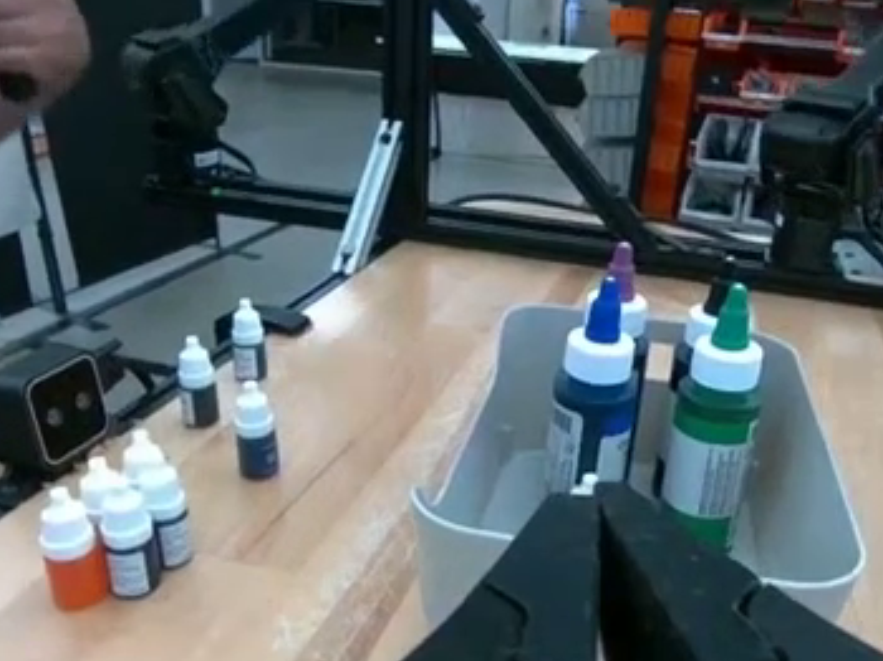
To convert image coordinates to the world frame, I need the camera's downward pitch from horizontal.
24°

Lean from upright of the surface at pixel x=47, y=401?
10°

